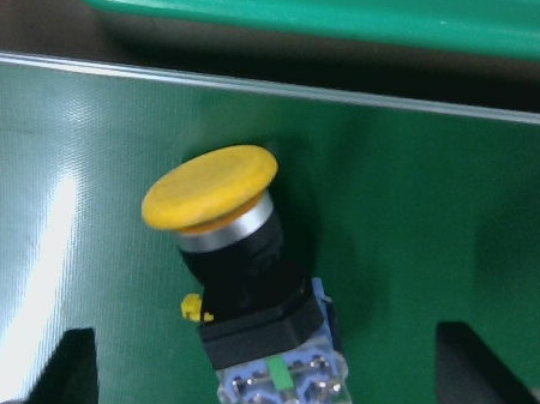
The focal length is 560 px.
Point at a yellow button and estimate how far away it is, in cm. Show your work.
Position in the image: (220, 181)
Edge pixels: (144, 219), (272, 156)
Size in pixels = sqrt((272 - 144)^2 + (219 - 156)^2) = 143 px
Actual size: about 4.1 cm
Distance = focal length * actual size / size in pixels = 560 * 4.1 / 143 = 16.1 cm
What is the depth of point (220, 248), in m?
0.155
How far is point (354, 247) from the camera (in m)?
0.173
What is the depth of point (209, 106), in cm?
16.9
